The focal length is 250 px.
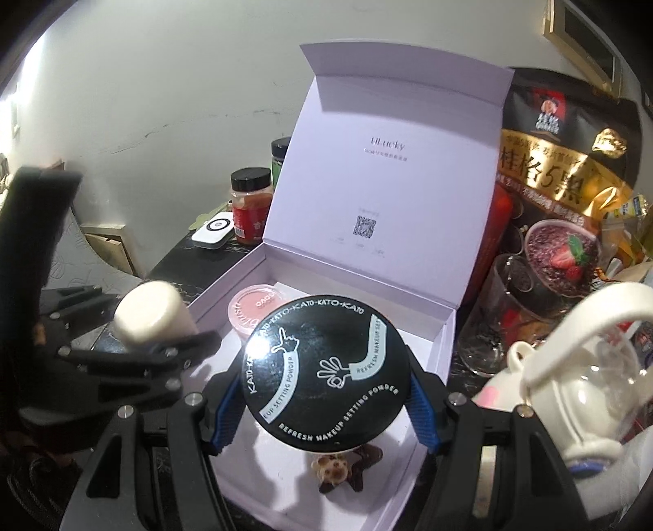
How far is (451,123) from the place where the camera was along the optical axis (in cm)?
18.8

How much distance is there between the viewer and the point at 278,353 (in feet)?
0.31

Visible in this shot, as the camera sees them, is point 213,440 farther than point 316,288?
No

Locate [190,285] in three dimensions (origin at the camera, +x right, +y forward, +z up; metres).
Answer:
(-0.183, 0.309, -0.004)

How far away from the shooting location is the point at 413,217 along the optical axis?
218mm

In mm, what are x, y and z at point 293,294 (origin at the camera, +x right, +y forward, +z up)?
(-37, 300, -14)

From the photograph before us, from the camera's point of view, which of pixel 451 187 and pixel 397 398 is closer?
pixel 397 398

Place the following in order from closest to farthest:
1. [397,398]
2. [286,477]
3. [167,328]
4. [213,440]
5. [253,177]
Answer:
[213,440] → [397,398] → [167,328] → [286,477] → [253,177]

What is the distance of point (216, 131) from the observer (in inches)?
15.63

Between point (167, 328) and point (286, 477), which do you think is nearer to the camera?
point (167, 328)

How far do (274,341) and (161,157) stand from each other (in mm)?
599

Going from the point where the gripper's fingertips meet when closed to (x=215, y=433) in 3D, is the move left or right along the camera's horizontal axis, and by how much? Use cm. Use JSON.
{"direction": "left", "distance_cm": 3.6}

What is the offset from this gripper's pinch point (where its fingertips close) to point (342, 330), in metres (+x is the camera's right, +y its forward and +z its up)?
(0.006, -0.029, 0.017)

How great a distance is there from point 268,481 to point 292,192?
279mm

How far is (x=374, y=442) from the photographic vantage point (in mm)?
175

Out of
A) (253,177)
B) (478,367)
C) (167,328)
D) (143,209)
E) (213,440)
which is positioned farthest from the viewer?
(143,209)

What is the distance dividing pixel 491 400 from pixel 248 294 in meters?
0.21

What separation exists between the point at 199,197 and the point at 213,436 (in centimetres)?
56.3

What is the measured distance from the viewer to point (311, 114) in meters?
0.24

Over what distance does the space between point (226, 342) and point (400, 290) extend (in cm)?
18.4

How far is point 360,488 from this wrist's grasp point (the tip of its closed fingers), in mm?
110

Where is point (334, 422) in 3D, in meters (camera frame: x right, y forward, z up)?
(0.004, 0.078, -0.049)

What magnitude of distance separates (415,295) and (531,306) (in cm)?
14.8

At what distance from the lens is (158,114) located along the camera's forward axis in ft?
1.24

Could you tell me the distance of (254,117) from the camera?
370 mm

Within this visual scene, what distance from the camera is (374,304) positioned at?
25.9cm

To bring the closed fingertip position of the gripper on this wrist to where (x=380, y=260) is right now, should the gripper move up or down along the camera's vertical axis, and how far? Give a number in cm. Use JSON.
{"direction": "up", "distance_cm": 5.8}
